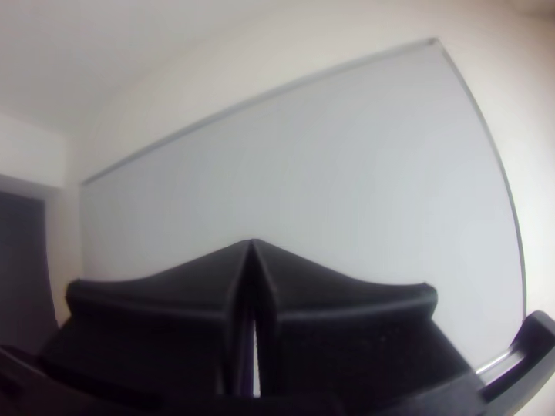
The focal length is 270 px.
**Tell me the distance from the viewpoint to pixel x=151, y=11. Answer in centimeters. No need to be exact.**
74 cm.

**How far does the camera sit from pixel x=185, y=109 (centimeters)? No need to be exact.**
97 cm.

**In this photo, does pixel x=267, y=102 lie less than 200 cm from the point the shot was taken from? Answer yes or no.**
Yes.

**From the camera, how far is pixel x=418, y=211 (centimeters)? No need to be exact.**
70 cm.

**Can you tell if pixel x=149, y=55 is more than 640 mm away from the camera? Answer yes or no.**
Yes.

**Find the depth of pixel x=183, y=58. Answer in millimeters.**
1015 mm.

